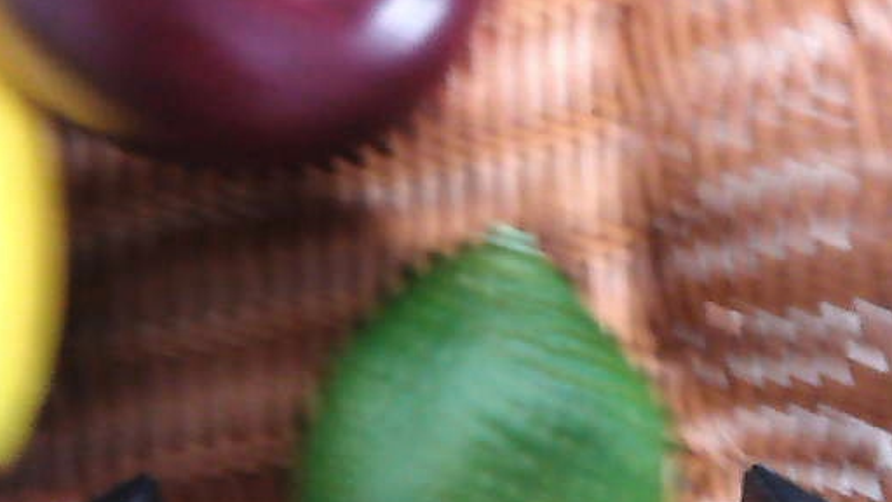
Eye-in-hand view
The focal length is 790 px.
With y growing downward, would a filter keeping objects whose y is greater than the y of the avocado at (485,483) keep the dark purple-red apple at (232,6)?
no

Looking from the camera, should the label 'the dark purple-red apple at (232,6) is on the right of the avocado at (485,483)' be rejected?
yes

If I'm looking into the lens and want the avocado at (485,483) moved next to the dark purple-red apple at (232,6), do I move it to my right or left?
right

